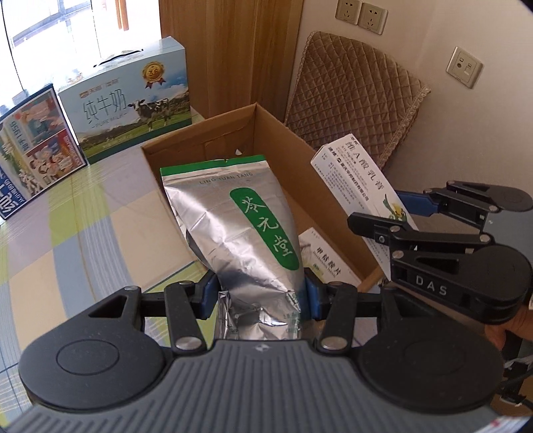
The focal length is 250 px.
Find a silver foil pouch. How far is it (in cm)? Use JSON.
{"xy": [232, 208], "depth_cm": 13.9}
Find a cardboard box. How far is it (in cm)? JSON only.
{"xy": [132, 98], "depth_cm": 42.4}
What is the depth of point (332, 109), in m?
0.73
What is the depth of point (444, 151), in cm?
56.5
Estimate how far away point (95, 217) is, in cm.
39.9
